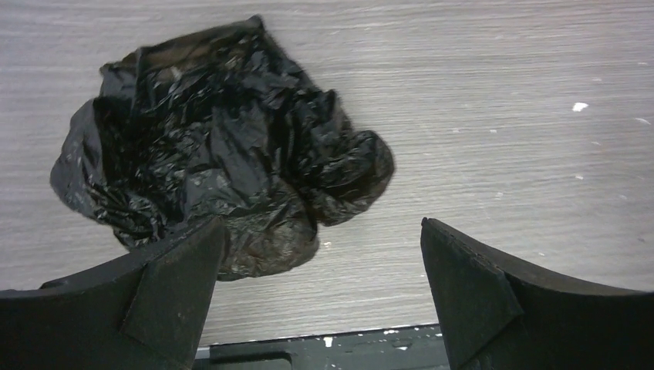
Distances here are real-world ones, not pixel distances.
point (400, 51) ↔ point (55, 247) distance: 32 cm
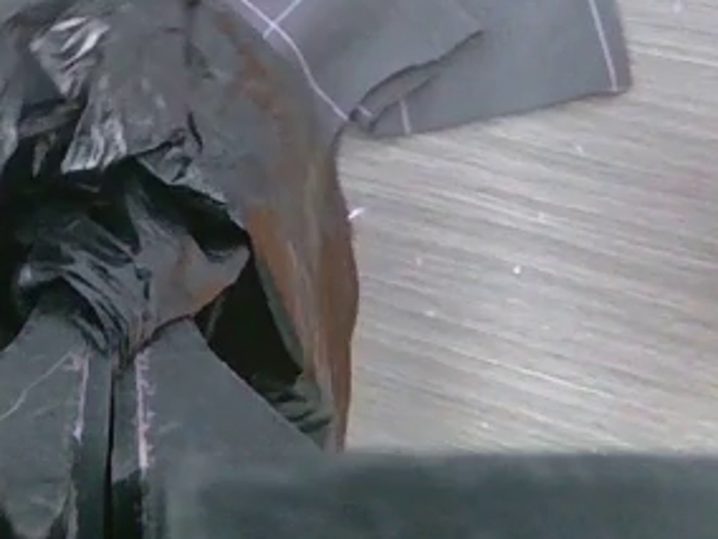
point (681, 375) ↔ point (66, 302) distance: 41 cm
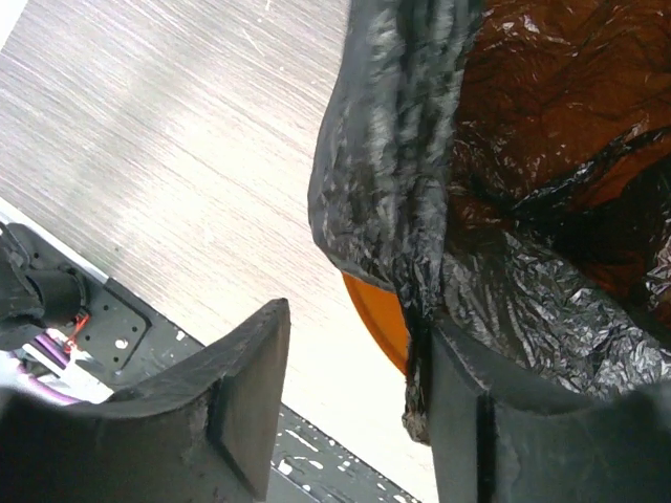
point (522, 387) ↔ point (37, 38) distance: 63 cm
